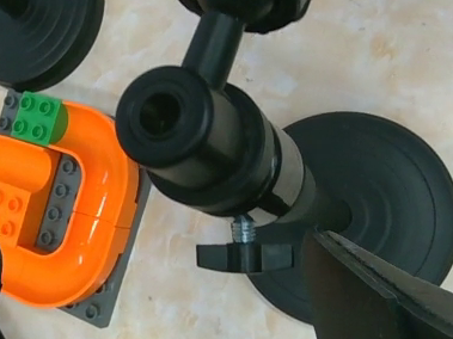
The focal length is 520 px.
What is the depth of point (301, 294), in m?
0.27
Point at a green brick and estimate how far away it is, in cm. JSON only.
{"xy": [42, 117], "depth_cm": 32.9}
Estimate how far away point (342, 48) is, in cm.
28.6
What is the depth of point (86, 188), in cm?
31.0
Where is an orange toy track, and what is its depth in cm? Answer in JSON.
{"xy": [49, 279], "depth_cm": 31.3}
